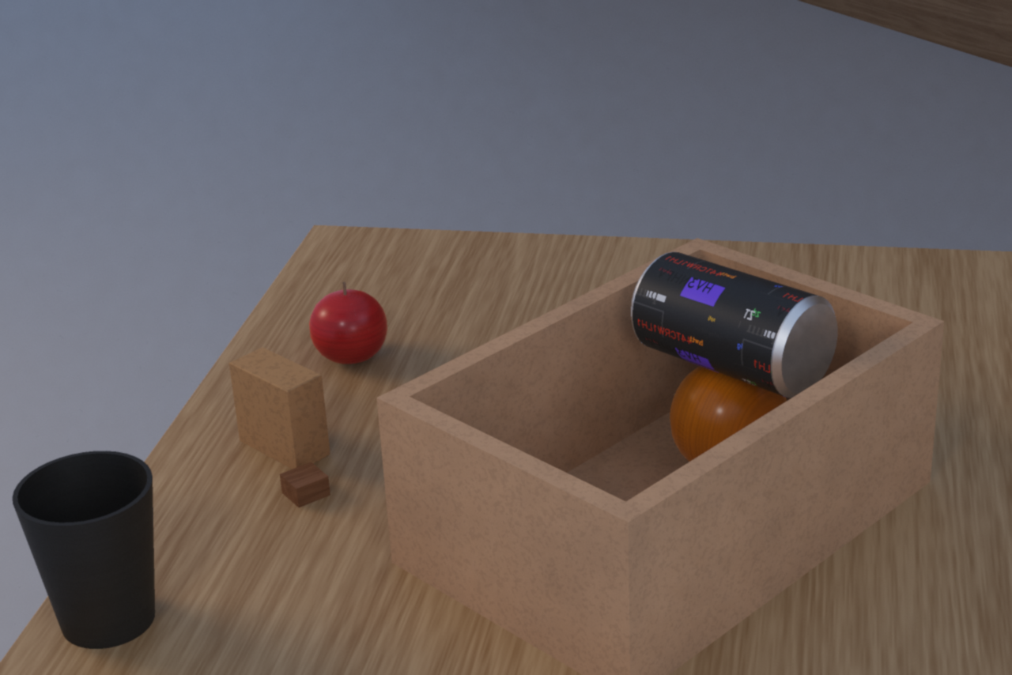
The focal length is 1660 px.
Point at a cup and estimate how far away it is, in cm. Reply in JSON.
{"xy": [96, 552], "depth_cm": 94.3}
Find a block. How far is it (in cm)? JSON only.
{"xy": [304, 484], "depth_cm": 110.5}
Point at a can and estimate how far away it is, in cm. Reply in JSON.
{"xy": [734, 323], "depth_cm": 102.5}
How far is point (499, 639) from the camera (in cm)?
97.4
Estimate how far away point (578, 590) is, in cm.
91.6
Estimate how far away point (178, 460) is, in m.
1.169
